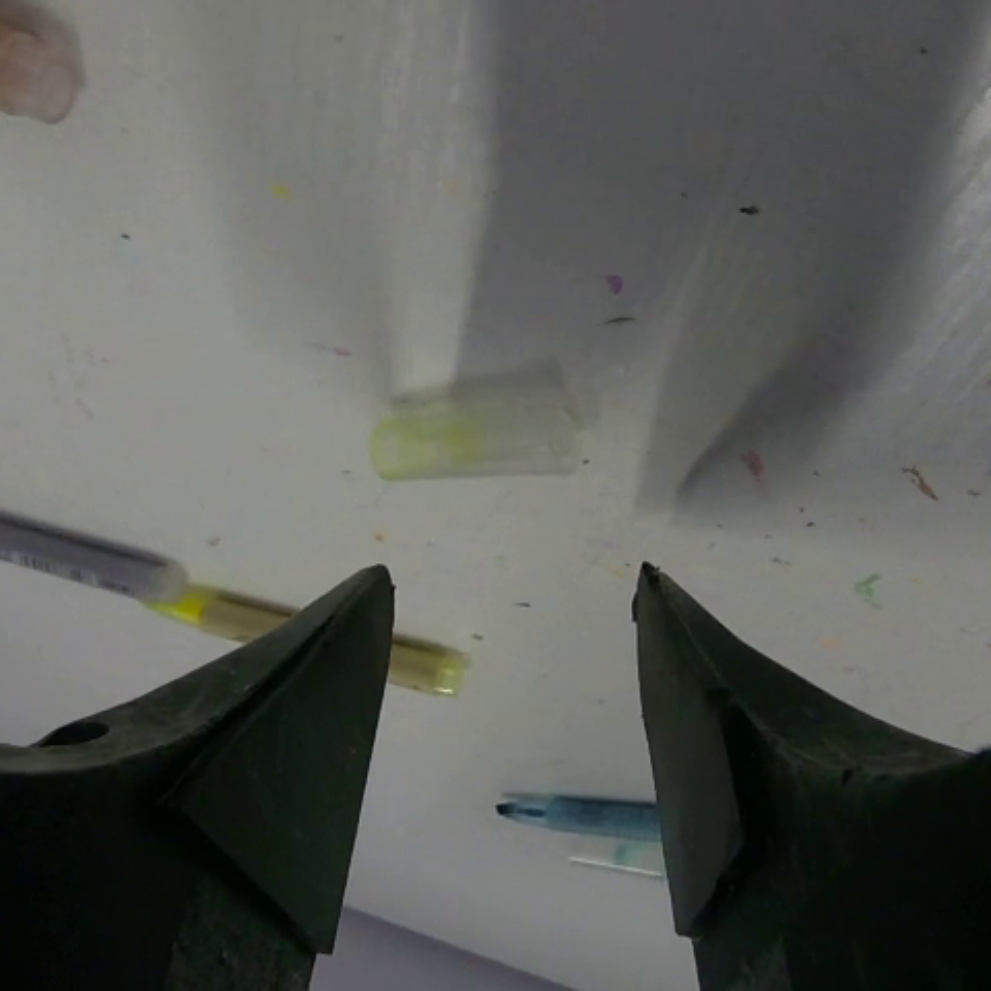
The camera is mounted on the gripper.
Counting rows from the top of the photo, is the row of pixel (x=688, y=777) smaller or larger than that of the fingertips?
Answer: larger
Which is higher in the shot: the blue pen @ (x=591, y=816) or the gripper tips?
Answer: the gripper tips
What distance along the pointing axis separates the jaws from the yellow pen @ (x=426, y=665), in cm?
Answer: 2.7 centimeters
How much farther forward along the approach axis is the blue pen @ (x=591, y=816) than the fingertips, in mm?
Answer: 14 millimeters
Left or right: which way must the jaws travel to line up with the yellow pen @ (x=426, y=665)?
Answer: left
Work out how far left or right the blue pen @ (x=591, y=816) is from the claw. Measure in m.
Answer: right by 0.023 meters
